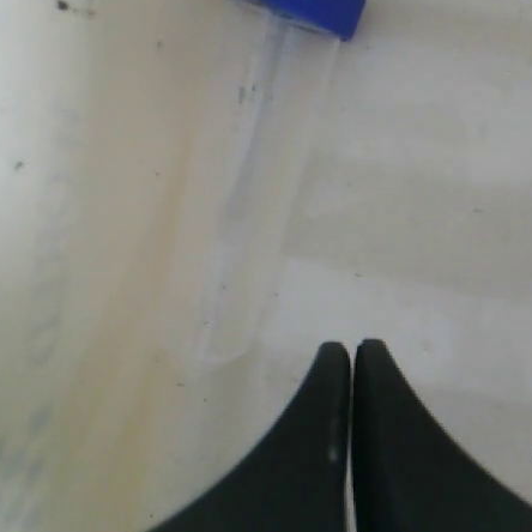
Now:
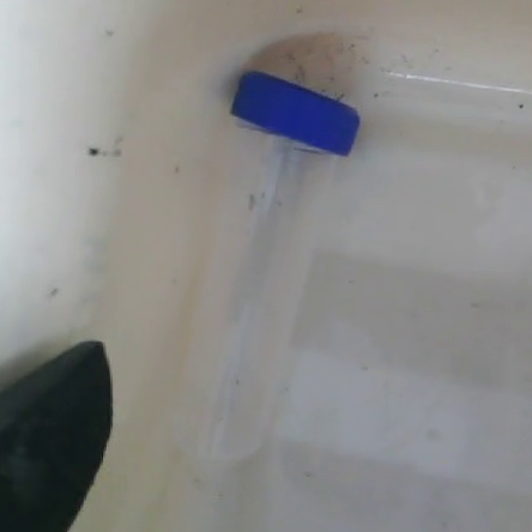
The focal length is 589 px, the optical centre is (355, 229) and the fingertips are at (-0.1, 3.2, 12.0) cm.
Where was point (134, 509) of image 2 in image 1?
[115, 411]
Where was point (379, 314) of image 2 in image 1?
[375, 219]
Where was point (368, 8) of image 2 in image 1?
out of view
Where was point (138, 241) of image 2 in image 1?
[118, 122]
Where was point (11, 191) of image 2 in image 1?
out of view
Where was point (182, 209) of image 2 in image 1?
[167, 91]
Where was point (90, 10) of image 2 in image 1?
out of view
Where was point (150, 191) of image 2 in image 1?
[130, 65]
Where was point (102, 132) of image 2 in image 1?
out of view
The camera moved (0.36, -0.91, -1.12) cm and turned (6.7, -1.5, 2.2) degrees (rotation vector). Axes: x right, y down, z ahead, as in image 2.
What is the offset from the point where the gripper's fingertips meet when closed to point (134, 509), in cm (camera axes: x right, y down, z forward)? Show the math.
In image 1: (115, 411)
Lens distortion: small, but the parallax is too slight for a reliable depth
Depth ≈ 17.9 cm
Right of the camera ≈ -6.6 cm
Down from the camera ≈ 8.4 cm
Offset = (right, down, depth) - fingertips = (-6.6, 8.4, 17.9) - (-0.1, 3.2, 12.0) = (-6.5, 5.2, 5.9) cm
Between the fingers? no
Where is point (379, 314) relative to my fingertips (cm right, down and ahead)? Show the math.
In image 1: (375, 219)
Lens distortion: small
With the camera's turn undone = (375, 219) rotated by (-6.7, 1.5, -2.2) degrees = (392, 287)
Parallax in y = 287 - 314 = -27 px
Pixels from centre = 287 - 229 = 58 px
Depth = (focal length * move down - pixels from centre * move ahead) / parallax = (589 * (-0.91) - 58 * (-1.12)) / (-27) = (-535.99 - (-64.96)) / (-27) = -471.03 / (-27) = 17.4 cm
Right of the camera = (x - centre x) * depth / focal length = (379 - 355) * 17.4 / 589 = 0.7 cm
Down from the camera = (y - centre y) * depth / focal length = (314 - 229) * 17.4 / 589 = 2.5 cm
Offset = (right, down, depth) - fingertips = (0.7, 2.5, 17.4) - (-0.1, 3.2, 12.0) = (0.8, -0.7, 5.4) cm
Between the fingers? no
